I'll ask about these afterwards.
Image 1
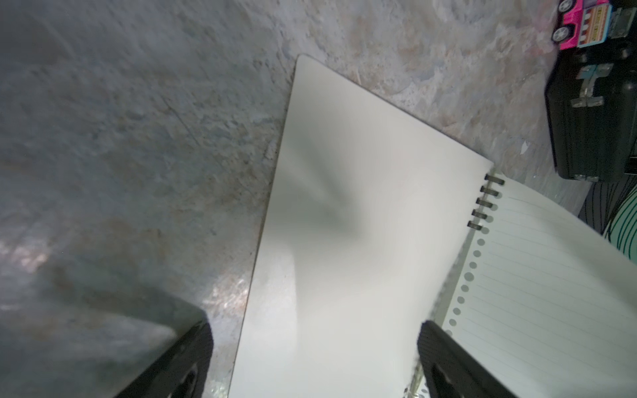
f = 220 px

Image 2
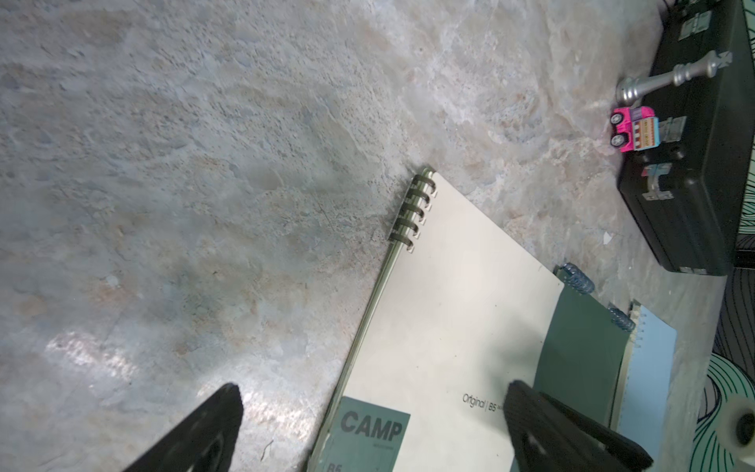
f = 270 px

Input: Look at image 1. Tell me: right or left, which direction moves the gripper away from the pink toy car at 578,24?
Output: left
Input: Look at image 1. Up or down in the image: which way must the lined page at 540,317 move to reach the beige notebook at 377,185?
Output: up
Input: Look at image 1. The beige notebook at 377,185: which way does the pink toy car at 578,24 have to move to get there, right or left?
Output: left
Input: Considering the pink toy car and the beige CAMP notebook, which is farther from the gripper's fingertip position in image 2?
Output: pink toy car
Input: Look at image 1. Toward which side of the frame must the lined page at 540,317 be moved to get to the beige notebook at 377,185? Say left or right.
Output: left
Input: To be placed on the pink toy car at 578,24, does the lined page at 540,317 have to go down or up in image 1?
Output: up
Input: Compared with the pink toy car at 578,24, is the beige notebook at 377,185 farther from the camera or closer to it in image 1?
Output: closer
